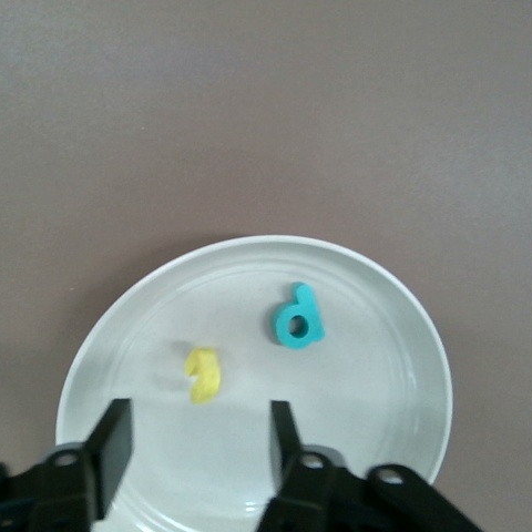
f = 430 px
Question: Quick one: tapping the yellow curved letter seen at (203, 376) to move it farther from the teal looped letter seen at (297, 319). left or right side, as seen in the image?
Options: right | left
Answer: right

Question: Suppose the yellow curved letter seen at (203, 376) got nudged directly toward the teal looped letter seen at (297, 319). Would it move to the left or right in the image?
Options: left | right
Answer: right

